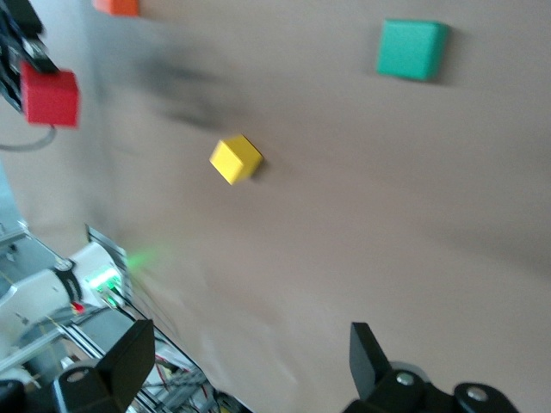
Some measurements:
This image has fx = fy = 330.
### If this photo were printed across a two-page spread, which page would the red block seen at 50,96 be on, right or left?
Left.

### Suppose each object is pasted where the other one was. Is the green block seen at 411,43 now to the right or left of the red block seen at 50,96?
Left.

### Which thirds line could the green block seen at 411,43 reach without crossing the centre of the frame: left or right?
Right.

